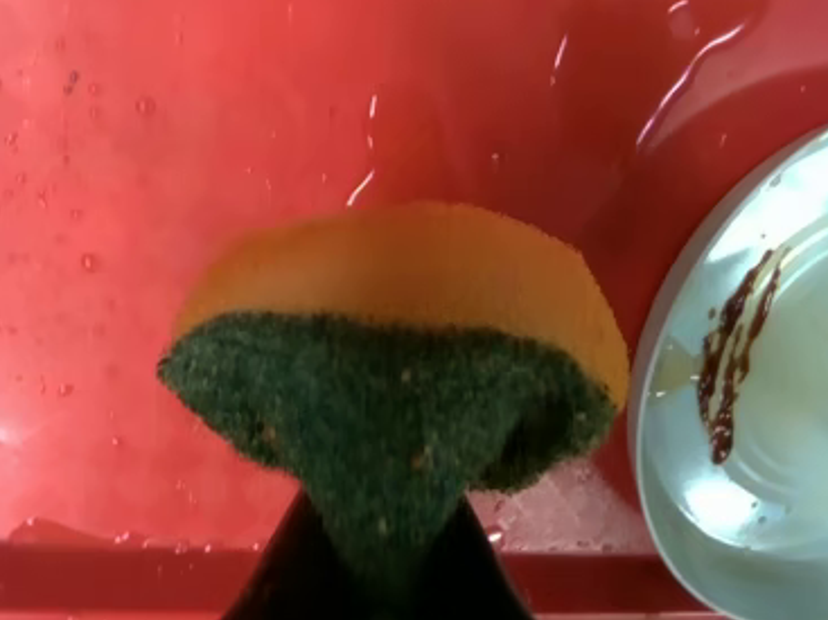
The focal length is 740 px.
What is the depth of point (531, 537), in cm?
24.0
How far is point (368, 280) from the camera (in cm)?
7.5
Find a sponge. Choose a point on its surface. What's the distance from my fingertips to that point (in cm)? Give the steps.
Where the fingertips would meet: at (378, 498), depth ≈ 9.5 cm
Sponge: at (400, 357), depth ≈ 7.1 cm
Ahead = object depth - fingertip depth = 7.1 - 9.5 = -2.4 cm
Right of the fingertips ≈ 0.2 cm
Down from the fingertips ≈ -2.2 cm
Total distance = sqrt(ahead^2 + right^2 + down^2) = sqrt((-2.4)^2 + 0.2^2 + (-2.2)^2) = 3.3 cm
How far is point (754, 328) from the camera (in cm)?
23.3
